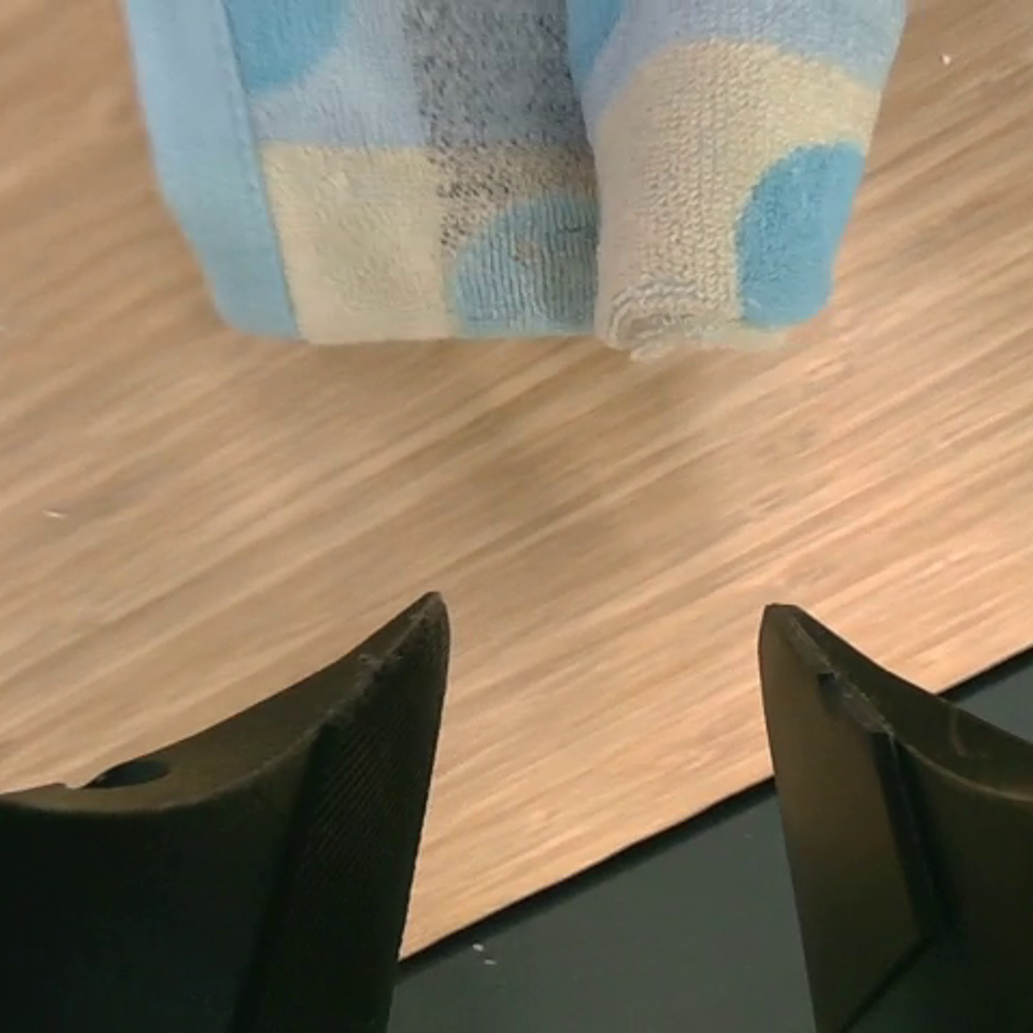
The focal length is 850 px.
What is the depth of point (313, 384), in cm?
18.7
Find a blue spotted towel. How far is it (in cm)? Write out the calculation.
Location: (392, 171)
Edges: (160, 174), (861, 174)
Size in the image = 861 − 160 = 701 px
True size ≈ 11.4 cm
Distance from the camera = focal length × true size / size in the image = 850 × 11.4 / 701 = 13.8 cm
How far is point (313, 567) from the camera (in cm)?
20.2
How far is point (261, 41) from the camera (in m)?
0.136
